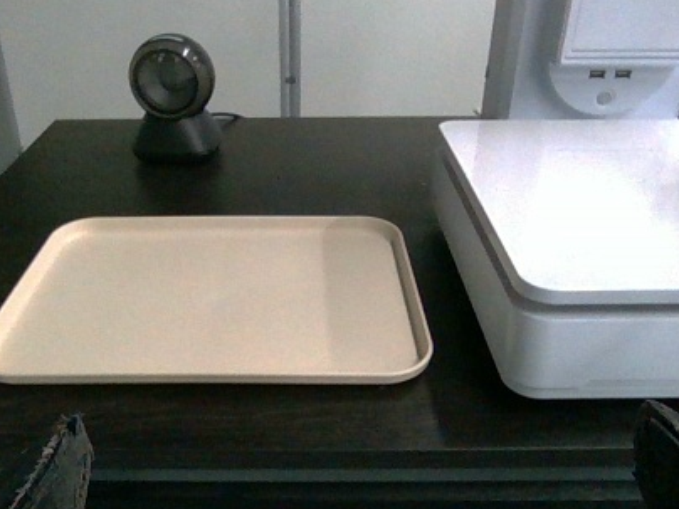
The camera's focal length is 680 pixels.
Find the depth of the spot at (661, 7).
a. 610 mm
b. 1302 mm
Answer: a.
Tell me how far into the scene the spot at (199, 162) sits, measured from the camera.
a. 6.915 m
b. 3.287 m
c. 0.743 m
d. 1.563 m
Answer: c.
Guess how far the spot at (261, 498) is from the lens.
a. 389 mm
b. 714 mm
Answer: a.
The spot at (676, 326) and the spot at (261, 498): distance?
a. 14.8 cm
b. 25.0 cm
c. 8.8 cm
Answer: b.
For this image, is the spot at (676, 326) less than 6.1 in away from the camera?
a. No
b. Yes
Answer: a.
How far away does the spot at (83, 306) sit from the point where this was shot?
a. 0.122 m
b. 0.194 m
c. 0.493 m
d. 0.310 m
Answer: c.
